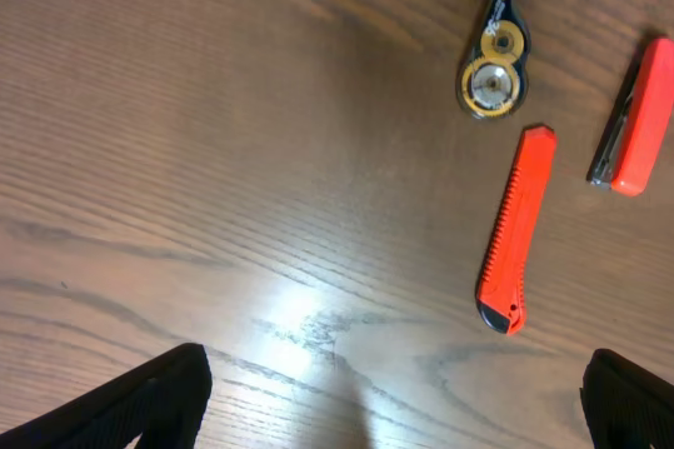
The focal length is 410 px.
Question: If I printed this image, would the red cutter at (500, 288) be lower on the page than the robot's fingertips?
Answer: no

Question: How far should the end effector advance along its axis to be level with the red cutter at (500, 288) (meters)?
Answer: 0.167

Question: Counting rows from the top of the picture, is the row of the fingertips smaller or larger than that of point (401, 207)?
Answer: larger

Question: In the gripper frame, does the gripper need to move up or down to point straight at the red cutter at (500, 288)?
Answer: down

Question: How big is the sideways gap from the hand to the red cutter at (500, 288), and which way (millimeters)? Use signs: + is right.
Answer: 76

